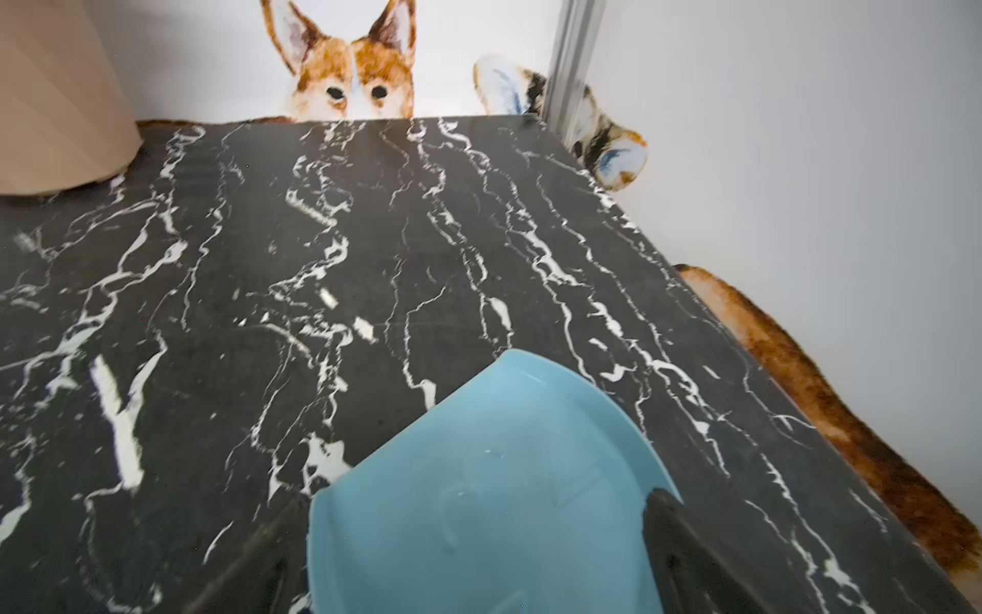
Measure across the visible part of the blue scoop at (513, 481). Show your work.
Real size ≈ 14.7 cm
Edges: (336, 481), (672, 481)
Size in pixels = 672 - 336 = 336 px
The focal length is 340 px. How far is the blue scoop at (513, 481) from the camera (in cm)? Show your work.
Depth = focal length · real size / size in pixels = 340 · 14.7 / 336 = 14.9 cm
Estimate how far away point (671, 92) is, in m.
0.319
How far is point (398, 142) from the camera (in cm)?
37.4
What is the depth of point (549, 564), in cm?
13.5
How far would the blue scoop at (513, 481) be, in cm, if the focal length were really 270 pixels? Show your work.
Depth = focal length · real size / size in pixels = 270 · 14.7 / 336 = 11.8 cm
